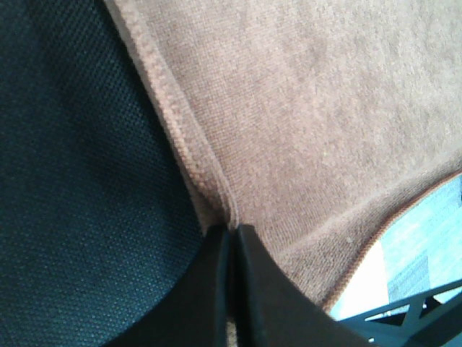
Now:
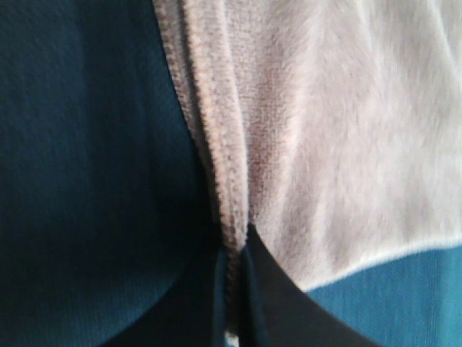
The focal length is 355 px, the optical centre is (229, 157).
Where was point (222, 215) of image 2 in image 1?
moved
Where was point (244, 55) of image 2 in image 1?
out of view
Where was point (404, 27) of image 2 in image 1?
out of view
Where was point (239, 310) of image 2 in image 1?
on the gripper
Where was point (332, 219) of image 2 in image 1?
out of view
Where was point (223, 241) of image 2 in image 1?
on the gripper
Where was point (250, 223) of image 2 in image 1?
moved
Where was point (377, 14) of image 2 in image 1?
out of view
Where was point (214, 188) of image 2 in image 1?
moved
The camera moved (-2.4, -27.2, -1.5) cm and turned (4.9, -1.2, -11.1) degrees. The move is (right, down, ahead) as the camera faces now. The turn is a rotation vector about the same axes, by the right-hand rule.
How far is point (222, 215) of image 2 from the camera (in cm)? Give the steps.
In image 1: it moved, so can't triangulate
Depth: about 11.0 cm
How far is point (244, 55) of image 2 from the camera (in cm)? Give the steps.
In image 1: out of view, so can't triangulate
Depth: about 11.8 cm
